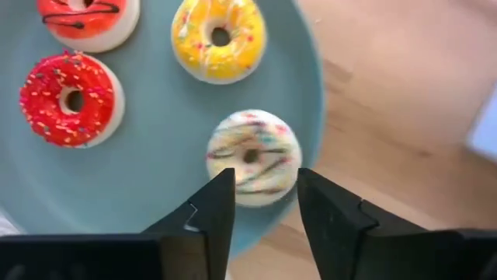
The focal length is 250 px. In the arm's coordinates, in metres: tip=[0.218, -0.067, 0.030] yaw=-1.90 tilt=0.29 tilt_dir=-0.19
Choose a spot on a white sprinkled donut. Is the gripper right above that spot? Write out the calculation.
White sprinkled donut: pixel (252, 154)
Spot straight below the gripper: (269, 172)
Gap right in the picture ~ -0.008 m
Gap up in the picture ~ 0.009 m
Picture right, in the arm's axes = (cos(yaw), sin(yaw)) = (cos(-1.90), sin(-1.90)) = (-0.323, -0.946)
Picture up, in the arm's axes = (-sin(yaw), cos(yaw)) = (0.946, -0.323)
Move = gap right * picture right + gap up * picture up = -0.008 * (-0.323, -0.946) + 0.009 * (0.946, -0.323) = (0.011, 0.005) m
Goal = tip + move = (0.218, -0.067) + (0.011, 0.005) = (0.229, -0.062) m
Length of the move = sqrt(0.011**2 + 0.005**2) = 0.012 m
Lined up (within 0.02 m)? 0.012 < 0.02, so yes
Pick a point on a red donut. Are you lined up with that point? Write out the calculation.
Red donut: pixel (71, 97)
Spot straight below the gripper: (269, 172)
Gap right in the picture ~ -0.105 m
Gap up in the picture ~ 0.038 m
Picture right, in the arm's axes = (cos(yaw), sin(yaw)) = (cos(-1.90), sin(-1.90)) = (-0.323, -0.946)
Picture up, in the arm's axes = (-sin(yaw), cos(yaw)) = (0.946, -0.323)
Move = gap right * picture right + gap up * picture up = -0.105 * (-0.323, -0.946) + 0.038 * (0.946, -0.323) = (0.070, 0.087) m
Goal = tip + move = (0.218, -0.067) + (0.070, 0.087) = (0.288, 0.020) m
Length of the move = sqrt(0.070**2 + 0.087**2) = 0.112 m
Lined up (within 0.02 m)? 0.112 >= 0.02, so no
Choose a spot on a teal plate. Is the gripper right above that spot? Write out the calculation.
Teal plate: pixel (155, 132)
Spot straight below the gripper: (269, 172)
Gap right in the picture ~ -0.066 m
Gap up in the picture ~ 0.019 m
Picture right, in the arm's axes = (cos(yaw), sin(yaw)) = (cos(-1.90), sin(-1.90)) = (-0.323, -0.946)
Picture up, in the arm's axes = (-sin(yaw), cos(yaw)) = (0.946, -0.323)
Move = gap right * picture right + gap up * picture up = -0.066 * (-0.323, -0.946) + 0.019 * (0.946, -0.323) = (0.039, 0.056) m
Goal = tip + move = (0.218, -0.067) + (0.039, 0.056) = (0.257, -0.011) m
Length of the move = sqrt(0.039**2 + 0.056**2) = 0.068 m
Lined up (within 0.02 m)? 0.068 >= 0.02, so no
